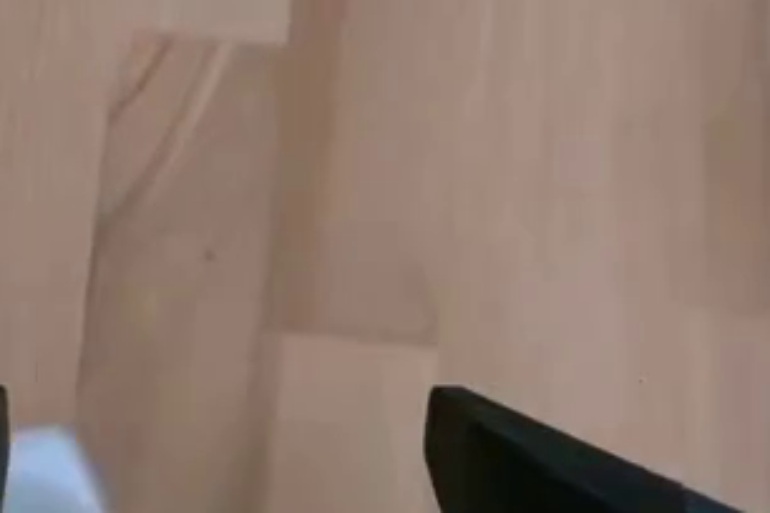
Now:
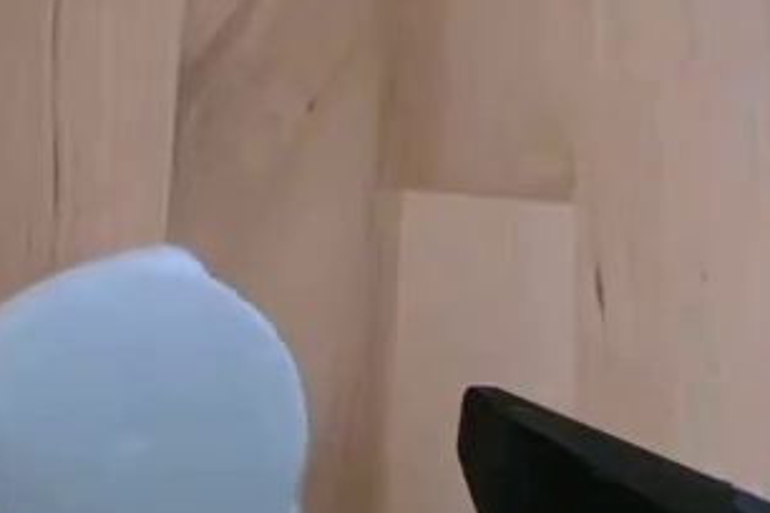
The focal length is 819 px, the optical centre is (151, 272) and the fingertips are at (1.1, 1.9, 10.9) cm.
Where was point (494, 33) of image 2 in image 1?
[373, 195]
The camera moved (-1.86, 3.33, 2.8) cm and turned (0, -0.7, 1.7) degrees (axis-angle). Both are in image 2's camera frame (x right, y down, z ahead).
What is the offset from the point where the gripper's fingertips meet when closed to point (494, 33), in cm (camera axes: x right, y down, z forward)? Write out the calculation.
Match in image 1: (373, 195)
Lens distortion: small
Corrected for the turn = (373, 195) rotated by (0, 0.7, -1.7) degrees = (381, 188)
Parallax in y = 188 - 33 = 155 px
Pixels from centre = 188 - 272 = -84 px
Depth = (focal length · move down - pixels from centre · move ahead) / parallax = (819 · 3.33 - (-84) · 2.8) / 155 = (2727.27 - (-235.2)) / 155 = 2962.47 / 155 = 19.1 cm
Right of the camera = (x - centre x) · depth / focal length = (494 - 151) · 19.1 / 819 = 8.0 cm
Down from the camera = (y - centre y) · depth / focal length = (33 - 272) · 19.1 / 819 = -5.6 cm
From the fingertips = (right, down, depth) - fingertips = (8.0, -5.6, 19.1) - (1.1, 1.9, 10.9) = (6.9, -7.5, 8.2) cm
Between the fingers? no
